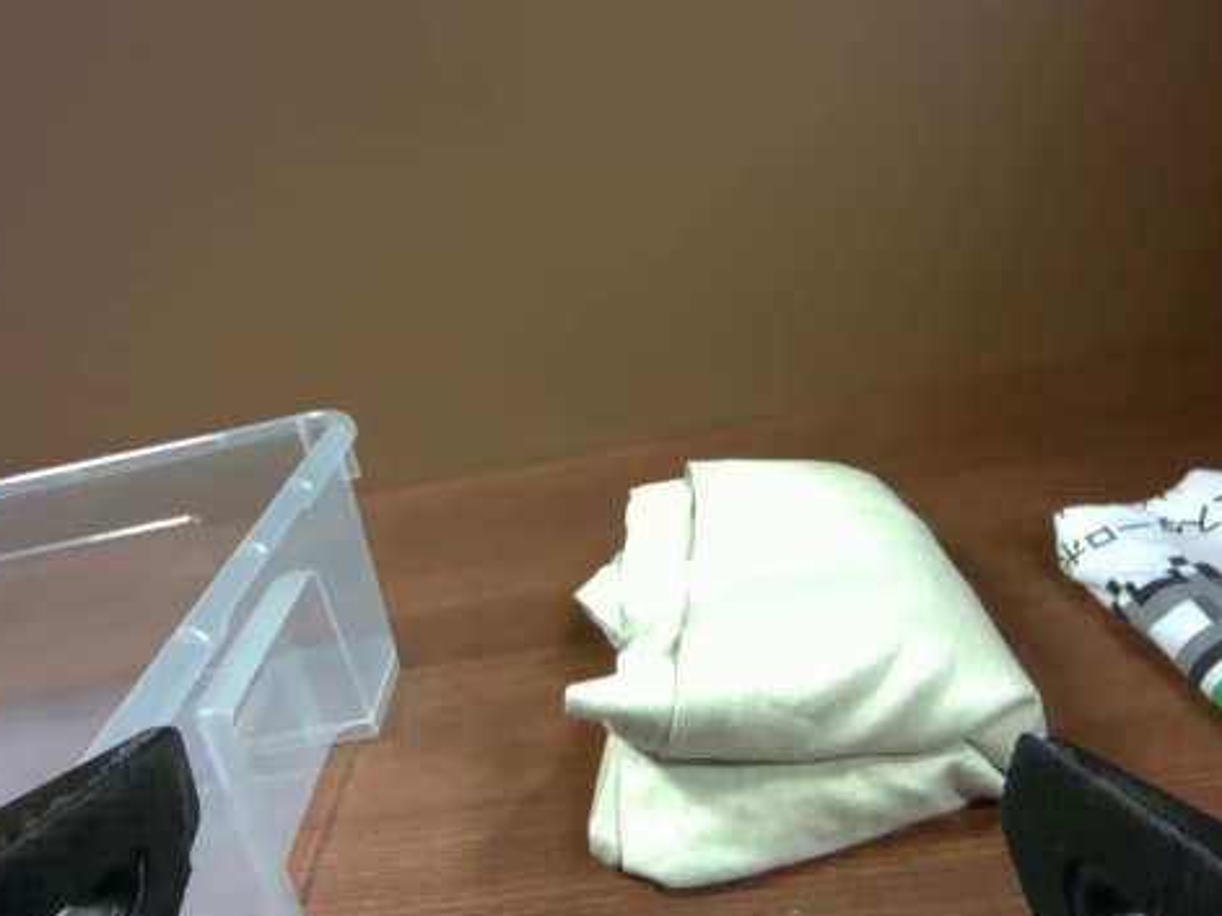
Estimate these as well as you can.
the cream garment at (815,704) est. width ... 15.5 centimeters
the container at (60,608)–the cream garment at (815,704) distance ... 40.9 centimeters
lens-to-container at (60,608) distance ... 45.3 centimeters
